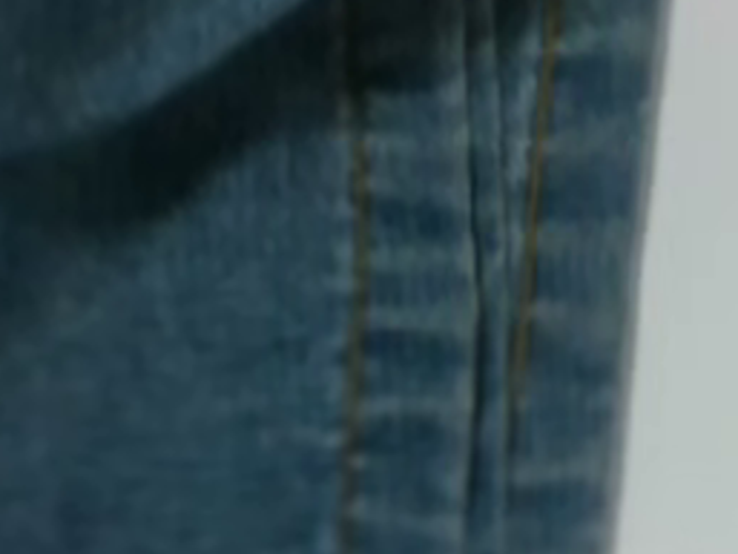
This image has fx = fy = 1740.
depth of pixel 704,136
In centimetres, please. 24.6 cm
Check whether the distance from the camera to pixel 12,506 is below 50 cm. Yep
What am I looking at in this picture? It's a blurry close-up of blue denim-like fabric with seams and brownish-yellow stitching, a dark shadowed fold at the upper left, and a plain pale area along the right side.
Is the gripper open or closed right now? Can't tell, no gripper is visible
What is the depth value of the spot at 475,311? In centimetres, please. 22.4 cm
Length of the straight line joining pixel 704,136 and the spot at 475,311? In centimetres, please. 4.7 cm
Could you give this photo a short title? Close-up of stitched fabric
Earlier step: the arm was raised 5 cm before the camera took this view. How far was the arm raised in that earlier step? 5 cm
